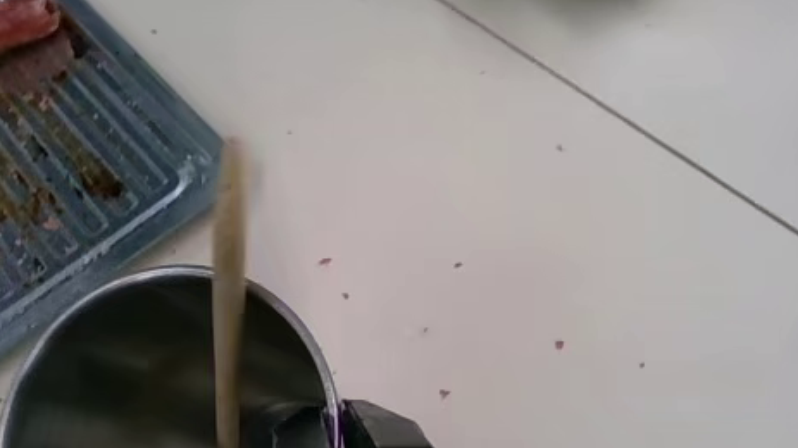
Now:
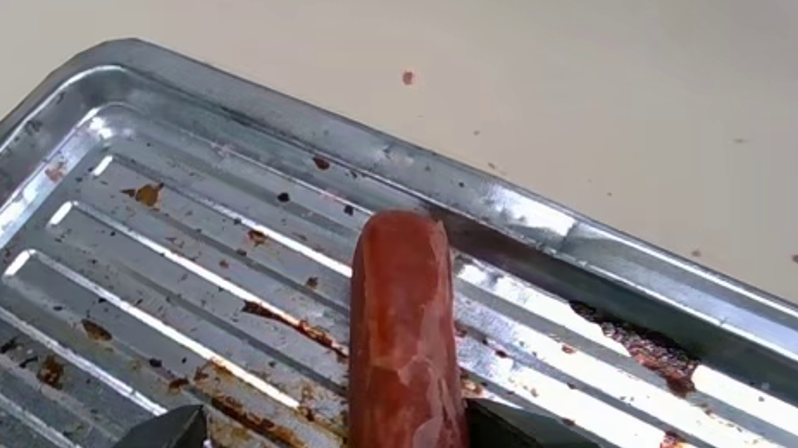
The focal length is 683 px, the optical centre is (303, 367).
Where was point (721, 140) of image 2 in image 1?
[201, 17]
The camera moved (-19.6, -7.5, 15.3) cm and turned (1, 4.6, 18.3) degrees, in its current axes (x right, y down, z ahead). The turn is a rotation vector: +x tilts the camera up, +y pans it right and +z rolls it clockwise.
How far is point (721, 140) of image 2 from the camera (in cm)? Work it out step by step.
In image 1: (201, 17)
Lens distortion: small
With the camera's turn undone = (201, 17) rotated by (-1, -4.6, -18.3) degrees = (41, 83)
Shift in x = 41 - 721 = -680 px
Pixels from centre = 41 - 303 = -262 px
Depth = (focal length * move right - pixels from centre * move ahead) / shift = (683 * (-19.6) - (-262) * 15.3) / (-680) = (-13386.8 - (-4008.6)) / (-680) = -9378.2 / (-680) = 13.8 cm
